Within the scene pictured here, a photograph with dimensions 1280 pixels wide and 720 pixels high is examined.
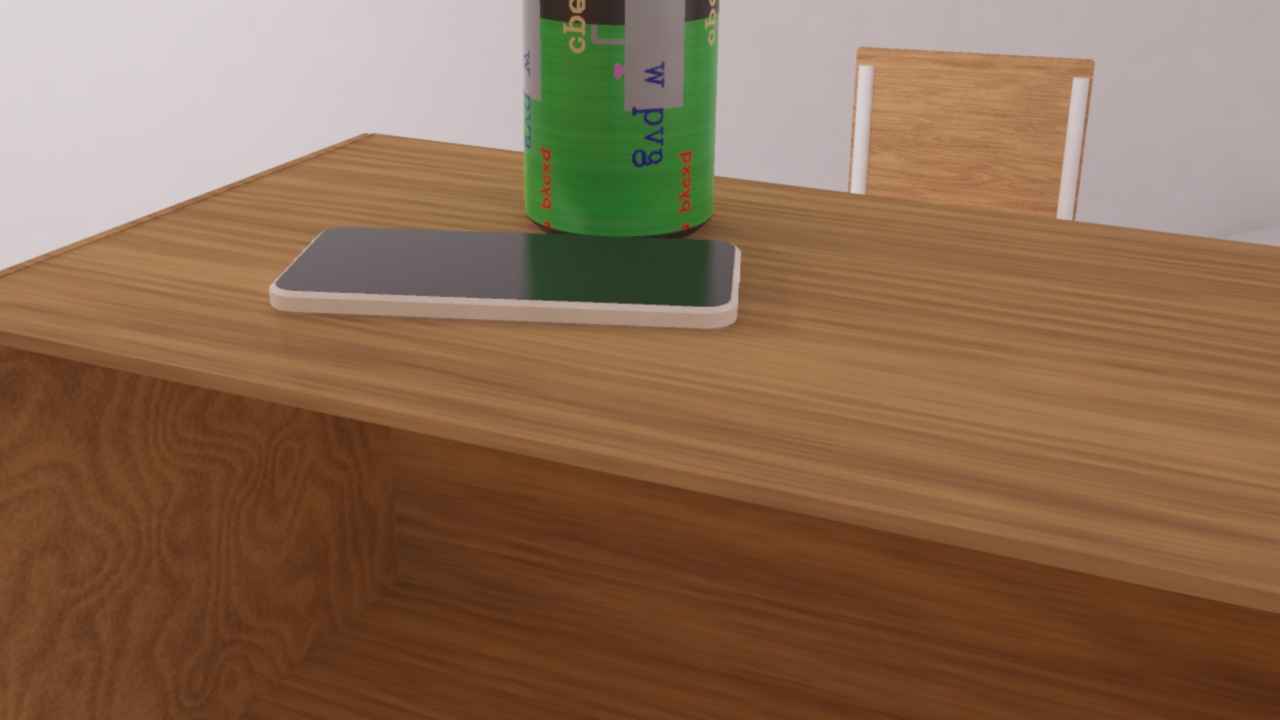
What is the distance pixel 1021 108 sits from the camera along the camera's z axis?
2.71 metres

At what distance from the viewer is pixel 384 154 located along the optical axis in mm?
686

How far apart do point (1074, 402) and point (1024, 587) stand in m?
0.25

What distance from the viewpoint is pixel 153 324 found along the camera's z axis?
483 mm

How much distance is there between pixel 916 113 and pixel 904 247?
227.2 centimetres

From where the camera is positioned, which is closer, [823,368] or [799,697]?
[823,368]

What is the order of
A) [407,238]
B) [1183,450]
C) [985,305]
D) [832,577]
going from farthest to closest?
1. [832,577]
2. [407,238]
3. [985,305]
4. [1183,450]

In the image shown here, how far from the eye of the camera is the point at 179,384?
61.9 centimetres

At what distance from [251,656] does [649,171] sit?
1.028ft

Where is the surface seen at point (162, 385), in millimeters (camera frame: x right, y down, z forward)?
(-194, 10, 610)

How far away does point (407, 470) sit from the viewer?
2.569 ft

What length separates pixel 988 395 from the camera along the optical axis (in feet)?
1.43

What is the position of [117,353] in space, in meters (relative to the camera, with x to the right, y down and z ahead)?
(-0.160, -0.002, 0.459)

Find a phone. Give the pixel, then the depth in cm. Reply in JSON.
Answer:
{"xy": [514, 278], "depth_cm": 50.3}

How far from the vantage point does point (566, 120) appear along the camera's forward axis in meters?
0.55

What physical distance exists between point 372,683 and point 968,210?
0.36 m

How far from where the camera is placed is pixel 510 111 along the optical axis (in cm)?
316.1

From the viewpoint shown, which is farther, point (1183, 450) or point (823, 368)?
point (823, 368)
